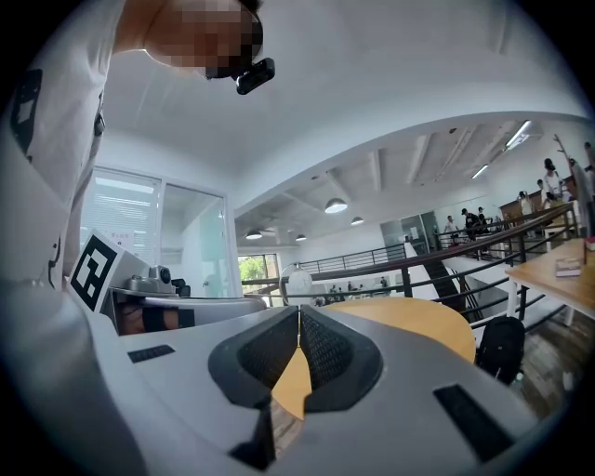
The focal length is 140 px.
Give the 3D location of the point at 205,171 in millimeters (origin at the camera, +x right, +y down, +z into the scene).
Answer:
(-1415, -1038, 1829)

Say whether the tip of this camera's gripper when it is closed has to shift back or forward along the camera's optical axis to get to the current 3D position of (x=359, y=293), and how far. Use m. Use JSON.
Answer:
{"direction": "forward", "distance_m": 1.130}

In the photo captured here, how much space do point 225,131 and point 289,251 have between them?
19.236 feet

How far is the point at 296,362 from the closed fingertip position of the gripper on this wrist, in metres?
0.576

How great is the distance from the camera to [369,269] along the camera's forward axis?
46.46 inches

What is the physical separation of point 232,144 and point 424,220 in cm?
686.3

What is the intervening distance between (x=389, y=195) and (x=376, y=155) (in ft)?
8.549

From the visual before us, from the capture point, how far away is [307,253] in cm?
709.6

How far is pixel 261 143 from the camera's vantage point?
80.01 inches

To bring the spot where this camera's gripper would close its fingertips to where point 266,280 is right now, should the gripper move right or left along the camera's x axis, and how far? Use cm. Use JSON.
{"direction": "left", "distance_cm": 41.9}

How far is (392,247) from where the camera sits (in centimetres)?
536.5

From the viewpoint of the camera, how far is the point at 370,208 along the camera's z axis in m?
5.657

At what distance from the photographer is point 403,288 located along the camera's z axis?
994 millimetres

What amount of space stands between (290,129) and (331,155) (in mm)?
896

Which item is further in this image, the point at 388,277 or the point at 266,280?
the point at 388,277

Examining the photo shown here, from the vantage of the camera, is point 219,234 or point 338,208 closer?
point 219,234

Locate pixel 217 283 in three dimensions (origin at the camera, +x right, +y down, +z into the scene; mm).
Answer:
(-1306, 715, 2049)

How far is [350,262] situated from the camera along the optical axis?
20.220ft

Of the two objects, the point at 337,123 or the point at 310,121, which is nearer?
the point at 337,123

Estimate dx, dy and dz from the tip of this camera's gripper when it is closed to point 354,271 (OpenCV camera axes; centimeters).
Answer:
(54.1, 25.0, 115.6)

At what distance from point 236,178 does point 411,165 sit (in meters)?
5.280

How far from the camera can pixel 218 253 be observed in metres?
2.041

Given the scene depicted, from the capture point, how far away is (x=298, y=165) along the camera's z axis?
1.581 meters

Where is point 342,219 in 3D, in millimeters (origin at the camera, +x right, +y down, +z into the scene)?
(2008, -857, 6164)

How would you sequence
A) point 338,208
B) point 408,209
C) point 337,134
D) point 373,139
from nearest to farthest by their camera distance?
1. point 373,139
2. point 337,134
3. point 338,208
4. point 408,209

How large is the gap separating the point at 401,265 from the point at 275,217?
5.108 metres

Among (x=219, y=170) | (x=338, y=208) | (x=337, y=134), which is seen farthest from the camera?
(x=338, y=208)
